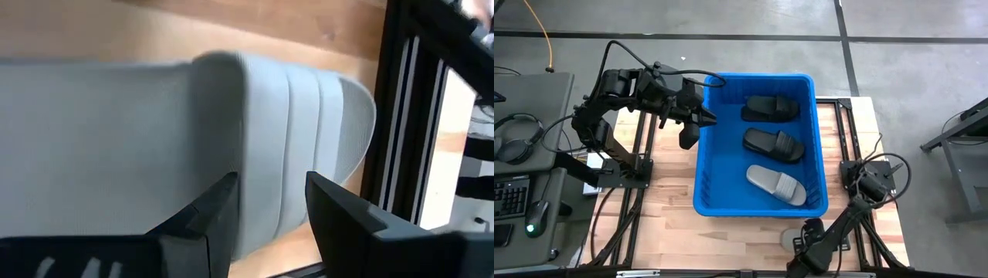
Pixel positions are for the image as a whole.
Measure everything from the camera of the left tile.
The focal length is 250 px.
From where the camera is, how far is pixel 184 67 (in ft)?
0.414

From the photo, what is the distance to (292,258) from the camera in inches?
8.32

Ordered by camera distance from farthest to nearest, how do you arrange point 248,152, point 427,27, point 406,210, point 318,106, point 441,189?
point 441,189
point 406,210
point 427,27
point 318,106
point 248,152

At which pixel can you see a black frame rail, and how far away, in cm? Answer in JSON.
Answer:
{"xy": [401, 116], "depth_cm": 22.2}

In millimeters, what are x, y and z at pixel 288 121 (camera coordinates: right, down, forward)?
(16, -8, 111)

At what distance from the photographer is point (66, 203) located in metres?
0.121

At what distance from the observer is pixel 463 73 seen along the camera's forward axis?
0.175m

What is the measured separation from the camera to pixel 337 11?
0.605 ft

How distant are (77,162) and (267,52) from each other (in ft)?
0.410

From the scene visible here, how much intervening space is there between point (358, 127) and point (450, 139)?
0.619 ft

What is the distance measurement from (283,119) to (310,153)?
2.8 cm

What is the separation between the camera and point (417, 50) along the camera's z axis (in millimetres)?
218

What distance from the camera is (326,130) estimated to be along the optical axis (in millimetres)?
129

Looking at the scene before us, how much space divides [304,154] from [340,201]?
0.159ft

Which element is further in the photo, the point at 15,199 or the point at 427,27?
the point at 427,27

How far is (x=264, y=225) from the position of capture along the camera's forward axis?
0.116 meters

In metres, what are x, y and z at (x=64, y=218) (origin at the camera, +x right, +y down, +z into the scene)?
(-0.093, 0.039, 0.122)

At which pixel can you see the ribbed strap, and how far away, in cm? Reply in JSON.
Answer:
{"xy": [271, 154], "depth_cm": 10.8}

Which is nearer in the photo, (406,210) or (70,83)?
(70,83)
